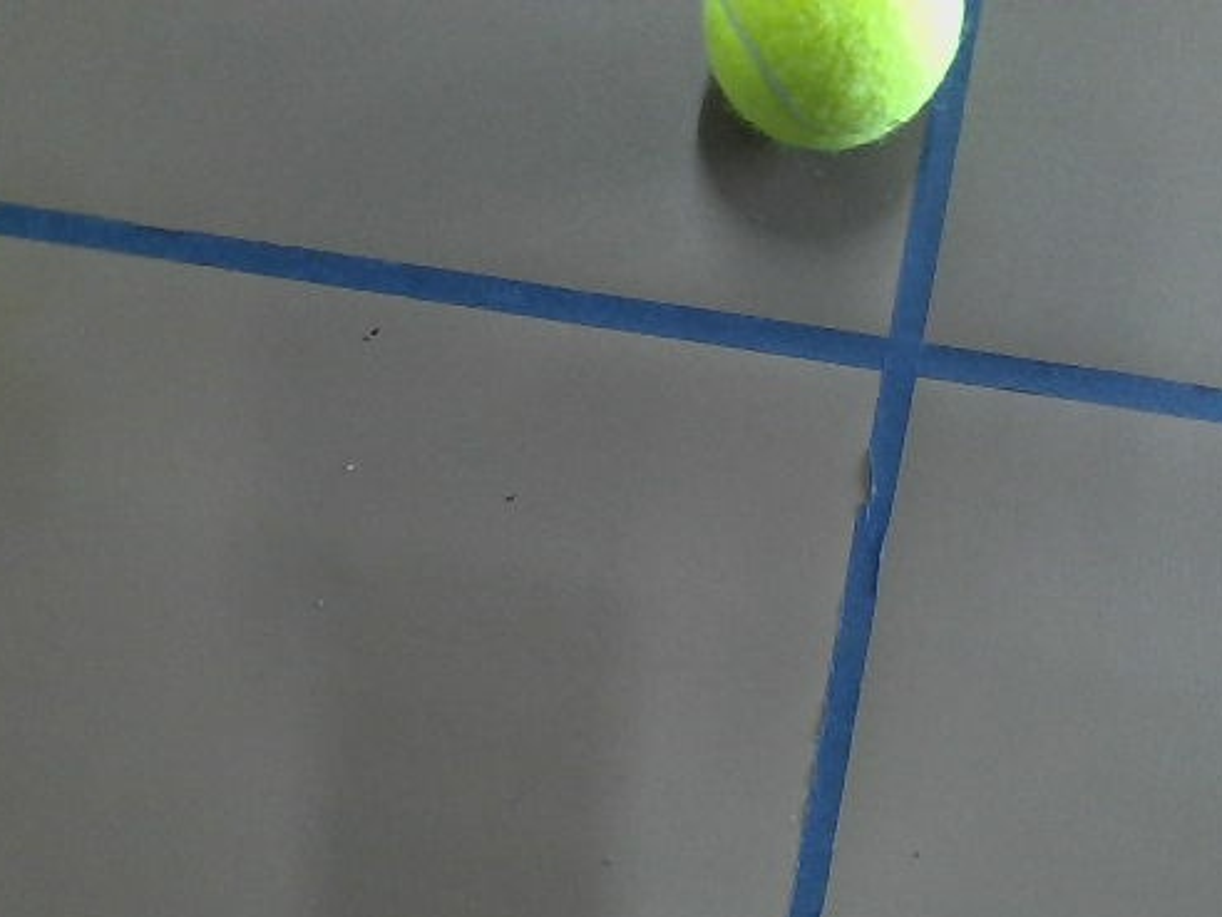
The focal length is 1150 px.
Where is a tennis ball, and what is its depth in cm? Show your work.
Pixel: (815, 73)
Edges: (716, 75), (942, 75)
Span in the image = 942 - 716 = 226 px
True span ≈ 5.9 cm
Depth = focal length * true span / span in the image = 1150 * 5.9 / 226 = 30.0 cm
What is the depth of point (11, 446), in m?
0.358
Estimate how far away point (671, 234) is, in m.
0.344
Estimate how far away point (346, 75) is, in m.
0.347
